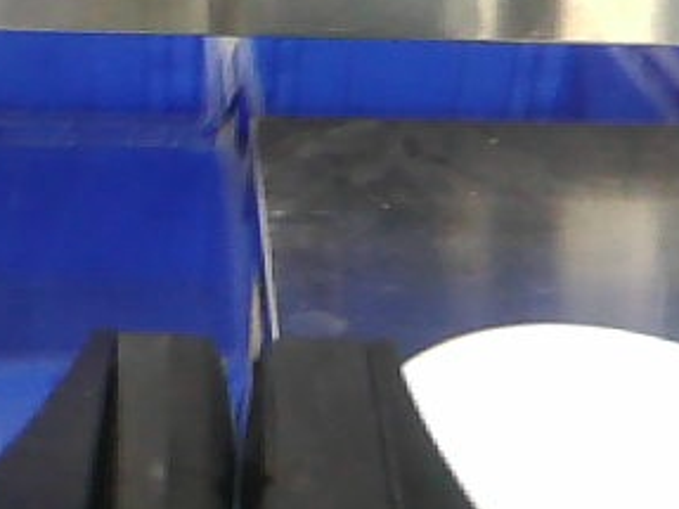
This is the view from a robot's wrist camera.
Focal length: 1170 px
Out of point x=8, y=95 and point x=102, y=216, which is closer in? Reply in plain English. point x=102, y=216
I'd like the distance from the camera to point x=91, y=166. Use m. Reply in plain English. 1.019 meters.
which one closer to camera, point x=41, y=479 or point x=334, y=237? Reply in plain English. Point x=41, y=479 is nearer the lens.
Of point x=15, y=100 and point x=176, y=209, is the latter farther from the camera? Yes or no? No.
